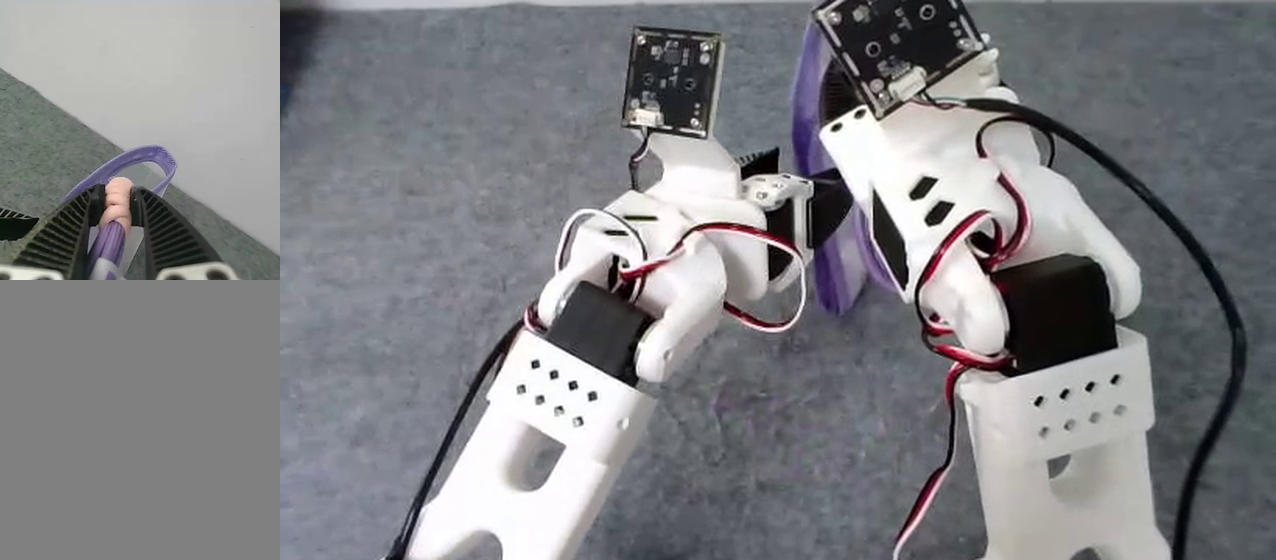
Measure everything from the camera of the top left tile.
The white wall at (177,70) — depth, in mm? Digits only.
407
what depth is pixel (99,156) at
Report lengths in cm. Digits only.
48.5
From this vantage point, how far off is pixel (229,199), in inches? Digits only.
19.3
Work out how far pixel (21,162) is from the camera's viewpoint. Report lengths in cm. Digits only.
41.1
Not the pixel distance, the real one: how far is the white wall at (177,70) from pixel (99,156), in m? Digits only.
0.207
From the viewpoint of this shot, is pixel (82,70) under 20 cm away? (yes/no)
no
